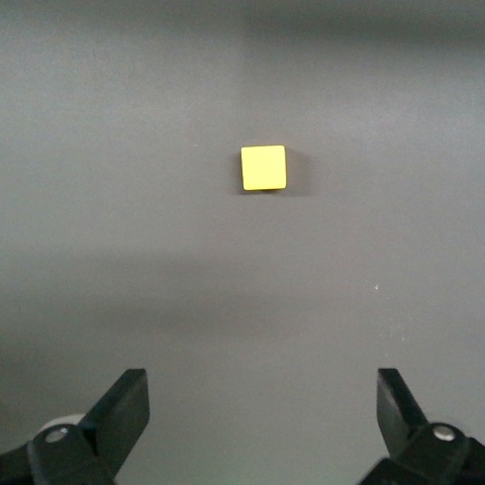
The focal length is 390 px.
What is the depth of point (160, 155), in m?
0.51
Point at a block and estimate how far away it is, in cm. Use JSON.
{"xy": [263, 162], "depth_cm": 46.1}
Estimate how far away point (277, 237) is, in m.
0.53
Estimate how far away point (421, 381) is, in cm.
57.2
